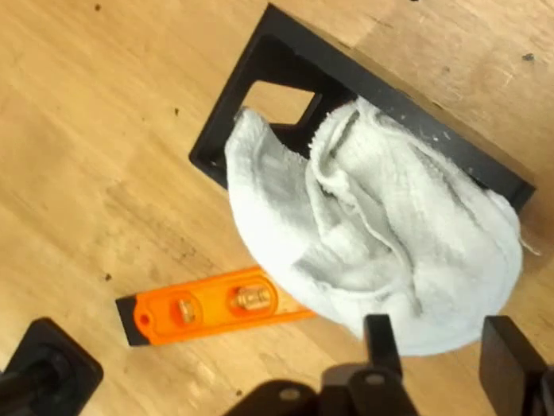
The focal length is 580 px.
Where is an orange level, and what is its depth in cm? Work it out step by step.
Position in the image: (204, 306)
Edge pixels: (210, 277), (220, 334)
Size in pixels = sqrt((220 - 210)**2 + (334 - 277)**2) = 58 px
Real size ~ 4.2 cm
Distance from the camera = focal length * real size / size in pixels = 580 * 4.2 / 58 = 42.0 cm
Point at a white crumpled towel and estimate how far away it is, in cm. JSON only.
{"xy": [378, 215], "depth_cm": 25.7}
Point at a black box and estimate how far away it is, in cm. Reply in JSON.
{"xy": [402, 116], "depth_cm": 23.3}
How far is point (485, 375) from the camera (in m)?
0.168
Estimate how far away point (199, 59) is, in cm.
39.8
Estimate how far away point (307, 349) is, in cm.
42.0
